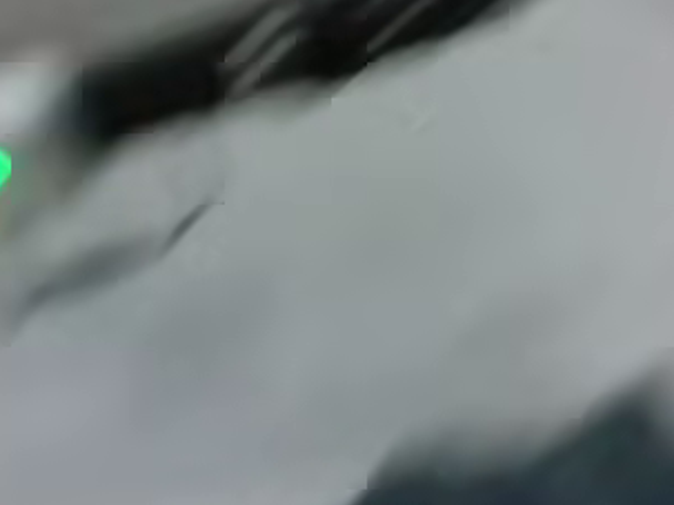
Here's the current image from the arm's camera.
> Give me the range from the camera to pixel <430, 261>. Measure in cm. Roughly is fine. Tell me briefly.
The camera sees pixel <430, 261> at a depth of 55 cm.
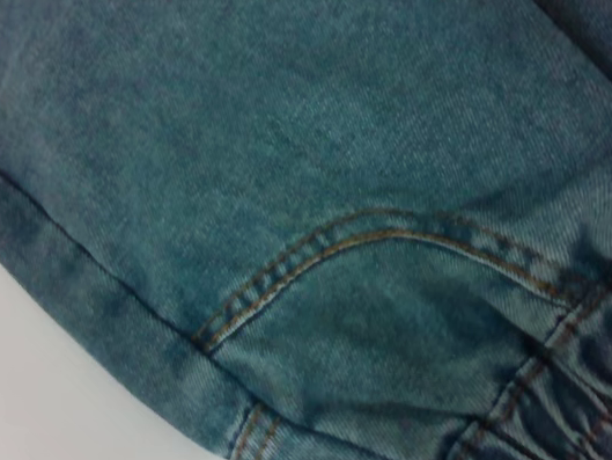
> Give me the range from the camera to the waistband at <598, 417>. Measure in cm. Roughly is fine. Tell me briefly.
The camera sees the waistband at <598, 417> at a depth of 18 cm.
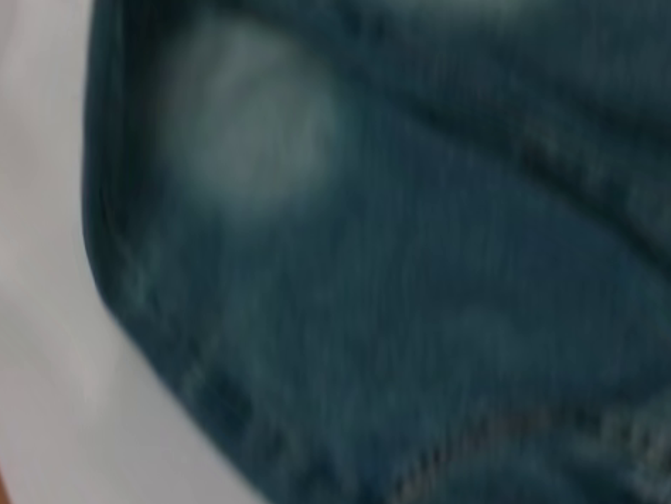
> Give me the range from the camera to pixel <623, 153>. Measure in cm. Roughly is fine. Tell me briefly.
The camera sees pixel <623, 153> at a depth of 33 cm.
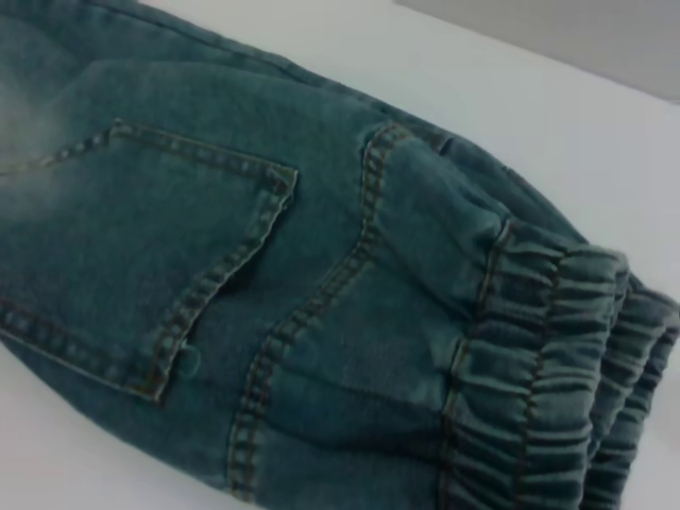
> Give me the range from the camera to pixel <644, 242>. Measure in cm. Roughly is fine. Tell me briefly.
The camera sees pixel <644, 242> at a depth of 27 cm.
